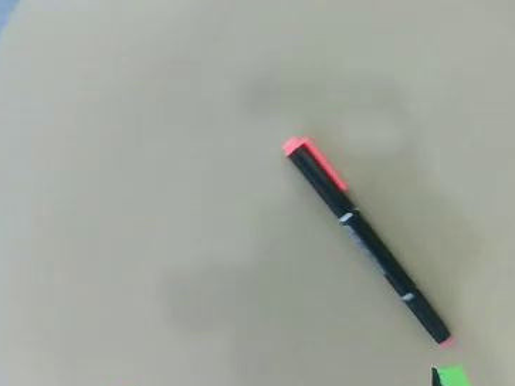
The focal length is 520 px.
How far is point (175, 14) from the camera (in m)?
0.264
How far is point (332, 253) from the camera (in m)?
0.274
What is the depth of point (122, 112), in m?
0.280
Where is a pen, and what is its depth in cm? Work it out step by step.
Pixel: (329, 185)
Endpoints: (292, 139), (451, 339)
Size in the image = √((451 - 292)² + (339 - 139)²) = 256 px
Actual size ≈ 13.5 cm
Depth = focal length · actual size / size in the image = 520 · 13.5 / 256 = 27.4 cm
